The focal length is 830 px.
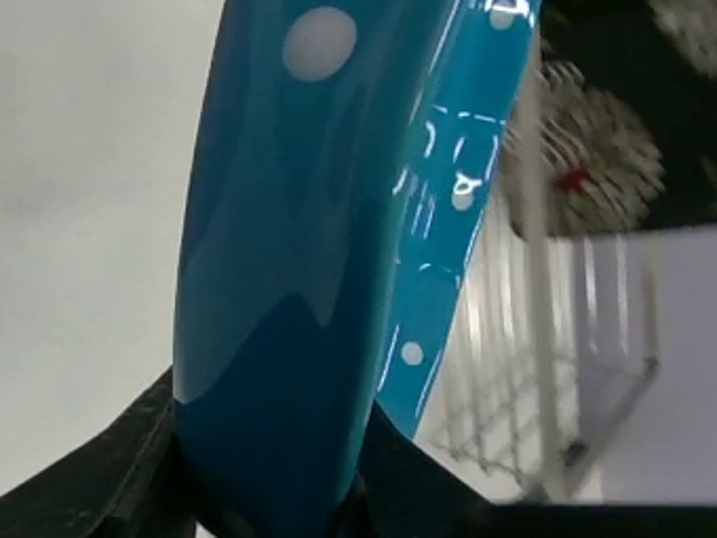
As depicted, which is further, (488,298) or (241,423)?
(488,298)

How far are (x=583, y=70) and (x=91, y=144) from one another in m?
0.44

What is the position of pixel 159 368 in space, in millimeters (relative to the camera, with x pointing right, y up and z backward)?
(-97, -48, -393)

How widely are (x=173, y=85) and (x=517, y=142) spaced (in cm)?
37.1

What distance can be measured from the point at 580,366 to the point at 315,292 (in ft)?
3.00

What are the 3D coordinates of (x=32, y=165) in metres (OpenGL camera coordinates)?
(-0.134, 0.043, -0.331)

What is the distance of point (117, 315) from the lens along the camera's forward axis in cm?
37.0

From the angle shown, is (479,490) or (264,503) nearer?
(264,503)

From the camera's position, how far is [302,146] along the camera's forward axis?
0.08 metres

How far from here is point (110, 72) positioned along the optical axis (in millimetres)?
365

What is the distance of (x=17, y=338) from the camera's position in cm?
32.5

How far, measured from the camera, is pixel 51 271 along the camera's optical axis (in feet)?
1.11

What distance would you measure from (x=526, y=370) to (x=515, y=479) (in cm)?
10.6

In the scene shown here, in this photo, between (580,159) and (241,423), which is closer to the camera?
(241,423)

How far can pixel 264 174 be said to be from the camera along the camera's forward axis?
0.09m

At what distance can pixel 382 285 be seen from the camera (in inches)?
3.48

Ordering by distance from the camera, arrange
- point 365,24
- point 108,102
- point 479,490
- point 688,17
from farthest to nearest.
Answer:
point 479,490 > point 688,17 > point 108,102 > point 365,24

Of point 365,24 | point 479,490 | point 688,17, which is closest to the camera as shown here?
point 365,24

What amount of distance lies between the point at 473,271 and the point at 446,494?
2.034ft

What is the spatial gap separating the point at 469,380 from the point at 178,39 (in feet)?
1.32

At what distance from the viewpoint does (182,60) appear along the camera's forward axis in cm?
40.6

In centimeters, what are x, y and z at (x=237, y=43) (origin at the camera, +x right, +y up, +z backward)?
(-1.2, 2.3, -8.4)

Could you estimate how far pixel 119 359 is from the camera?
37.2cm
